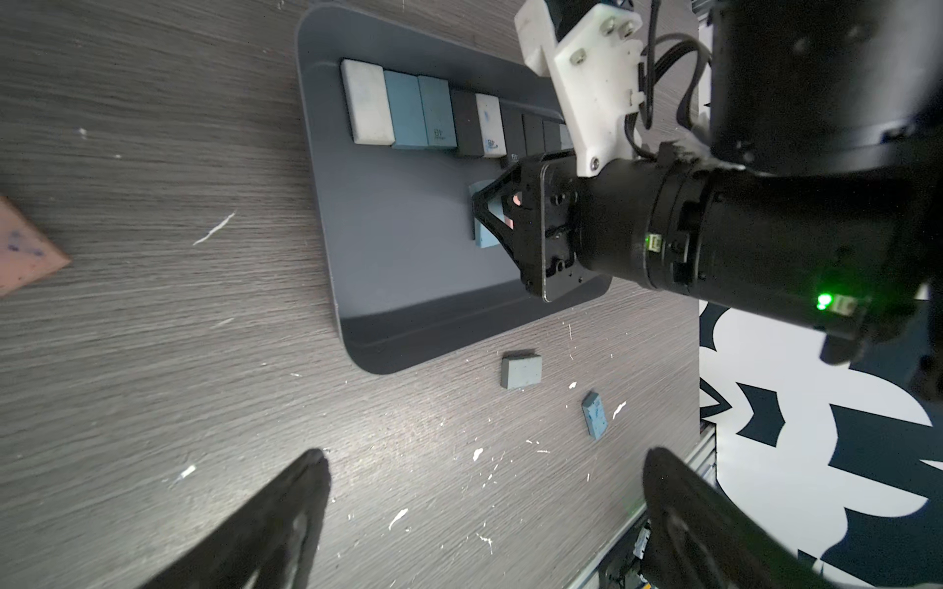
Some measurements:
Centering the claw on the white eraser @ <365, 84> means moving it 71 millimetres left and 99 millimetres up.
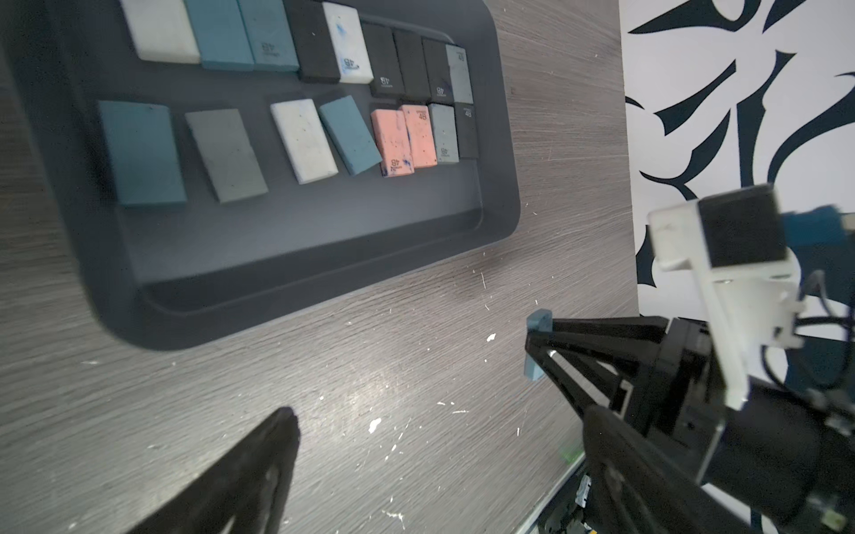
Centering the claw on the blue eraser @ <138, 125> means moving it 146 millimetres left and 76 millimetres up.
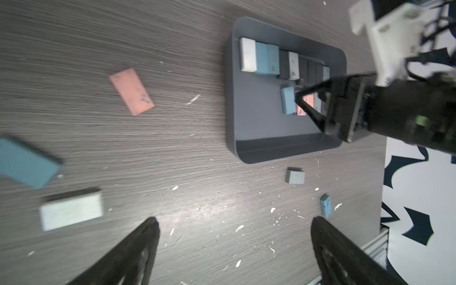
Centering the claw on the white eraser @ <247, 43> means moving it 24 millimetres right and 98 millimetres up.
